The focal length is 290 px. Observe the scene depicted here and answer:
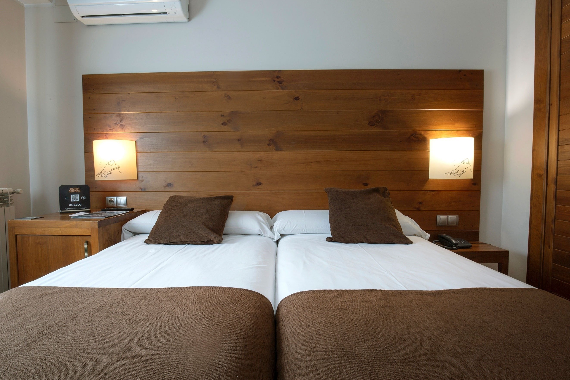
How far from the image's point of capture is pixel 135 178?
220 centimetres

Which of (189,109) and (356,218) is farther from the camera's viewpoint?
(189,109)

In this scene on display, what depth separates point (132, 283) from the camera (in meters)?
1.09

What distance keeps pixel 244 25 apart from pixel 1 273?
245 centimetres

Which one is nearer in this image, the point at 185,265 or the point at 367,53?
the point at 185,265

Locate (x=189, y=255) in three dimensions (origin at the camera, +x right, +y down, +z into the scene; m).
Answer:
(-0.48, 0.33, 1.47)

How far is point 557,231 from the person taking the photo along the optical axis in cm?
188

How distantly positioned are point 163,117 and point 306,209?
1296 millimetres

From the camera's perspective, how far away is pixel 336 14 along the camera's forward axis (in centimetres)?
222

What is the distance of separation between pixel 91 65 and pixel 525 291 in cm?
295

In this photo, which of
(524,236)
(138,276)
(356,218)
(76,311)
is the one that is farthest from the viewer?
(524,236)

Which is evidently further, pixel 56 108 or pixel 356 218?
pixel 56 108

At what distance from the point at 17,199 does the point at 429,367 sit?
9.24 feet

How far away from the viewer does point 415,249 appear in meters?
1.59

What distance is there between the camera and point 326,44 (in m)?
2.23

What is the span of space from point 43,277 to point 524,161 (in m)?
2.88

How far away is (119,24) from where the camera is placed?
223cm

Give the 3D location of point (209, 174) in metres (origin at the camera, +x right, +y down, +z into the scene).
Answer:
(-0.58, -0.12, 2.25)

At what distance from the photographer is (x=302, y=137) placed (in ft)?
7.33

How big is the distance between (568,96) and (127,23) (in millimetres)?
3013

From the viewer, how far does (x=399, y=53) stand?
224cm

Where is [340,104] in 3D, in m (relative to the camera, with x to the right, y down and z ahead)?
(0.42, -0.64, 2.22)

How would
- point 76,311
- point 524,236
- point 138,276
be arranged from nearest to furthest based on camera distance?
point 76,311 → point 138,276 → point 524,236
